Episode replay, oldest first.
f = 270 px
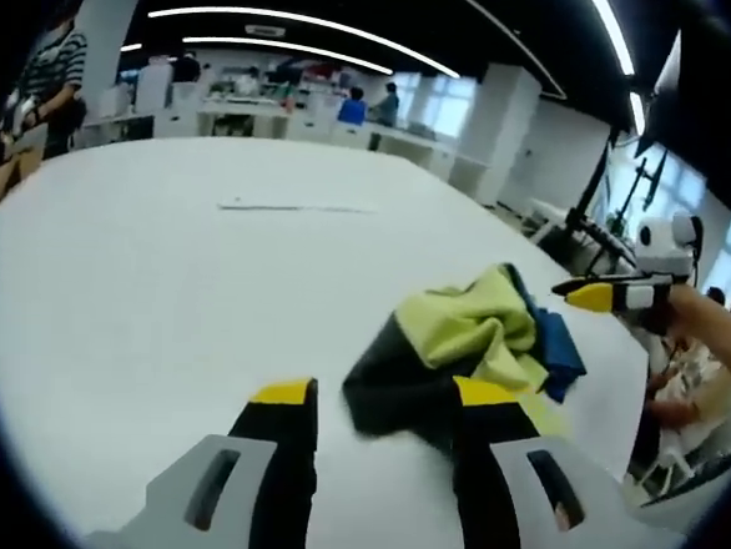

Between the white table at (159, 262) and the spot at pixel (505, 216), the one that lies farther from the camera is the spot at pixel (505, 216).
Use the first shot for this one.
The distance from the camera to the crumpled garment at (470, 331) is 198 millimeters.
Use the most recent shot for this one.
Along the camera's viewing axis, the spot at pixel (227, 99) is 3652 millimeters out.
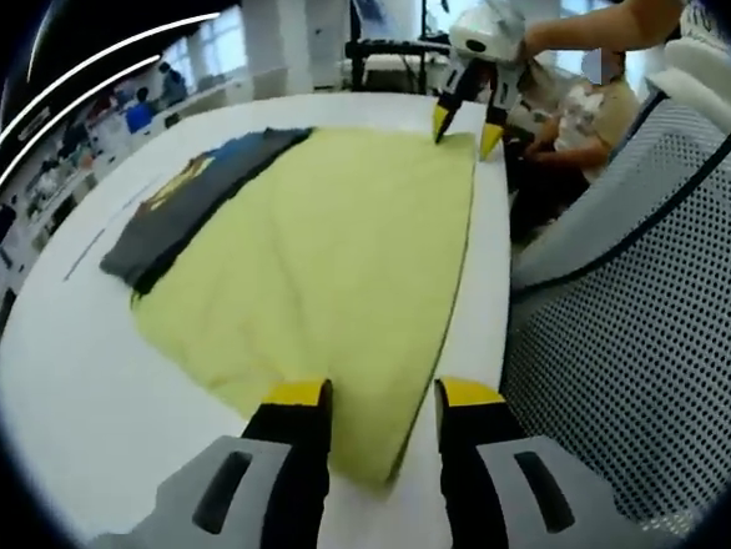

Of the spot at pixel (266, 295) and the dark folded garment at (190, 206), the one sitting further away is the dark folded garment at (190, 206).
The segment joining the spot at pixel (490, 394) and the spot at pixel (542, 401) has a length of 50 millimeters.
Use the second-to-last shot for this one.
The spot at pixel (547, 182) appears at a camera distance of 3365 millimeters.
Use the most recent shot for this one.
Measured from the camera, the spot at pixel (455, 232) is 190 millimeters away.
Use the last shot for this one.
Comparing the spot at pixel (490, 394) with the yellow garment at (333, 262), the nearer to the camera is the spot at pixel (490, 394).
